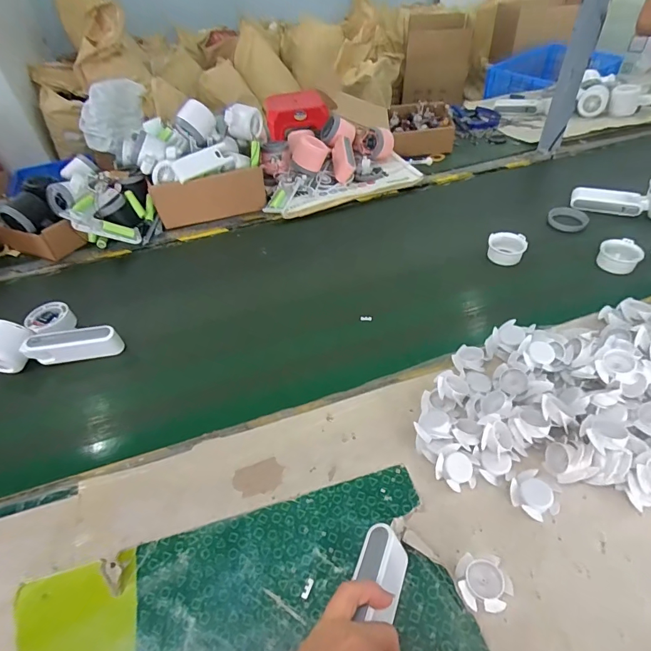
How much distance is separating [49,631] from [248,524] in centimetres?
16.7

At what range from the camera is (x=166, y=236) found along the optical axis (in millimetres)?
723

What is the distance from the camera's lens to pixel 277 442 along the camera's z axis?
423 millimetres

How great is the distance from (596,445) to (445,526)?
149 mm

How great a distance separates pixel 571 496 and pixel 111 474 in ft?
1.43

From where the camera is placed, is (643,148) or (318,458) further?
(643,148)

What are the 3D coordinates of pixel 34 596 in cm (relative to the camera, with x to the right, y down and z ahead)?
(-24.0, 22.4, 34.0)

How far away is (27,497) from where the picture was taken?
39.6 cm

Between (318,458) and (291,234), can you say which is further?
(291,234)

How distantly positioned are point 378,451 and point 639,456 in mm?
229

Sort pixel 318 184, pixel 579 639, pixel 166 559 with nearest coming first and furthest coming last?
pixel 579 639 < pixel 166 559 < pixel 318 184

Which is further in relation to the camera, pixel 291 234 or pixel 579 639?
pixel 291 234

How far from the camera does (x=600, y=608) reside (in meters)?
0.31

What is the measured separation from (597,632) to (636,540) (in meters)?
0.09

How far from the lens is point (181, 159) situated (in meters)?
0.69

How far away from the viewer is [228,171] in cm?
72.9

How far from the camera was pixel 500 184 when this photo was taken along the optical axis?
2.699 ft

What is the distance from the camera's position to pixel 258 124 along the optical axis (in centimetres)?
76.6

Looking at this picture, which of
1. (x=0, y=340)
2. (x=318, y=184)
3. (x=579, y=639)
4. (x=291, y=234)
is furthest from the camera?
(x=318, y=184)

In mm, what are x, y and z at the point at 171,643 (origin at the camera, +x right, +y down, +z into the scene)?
(-117, 241, 312)

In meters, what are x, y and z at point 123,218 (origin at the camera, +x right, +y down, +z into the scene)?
(-0.349, -0.184, 0.711)

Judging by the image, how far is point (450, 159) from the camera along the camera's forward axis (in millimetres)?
862

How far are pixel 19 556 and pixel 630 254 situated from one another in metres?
0.80
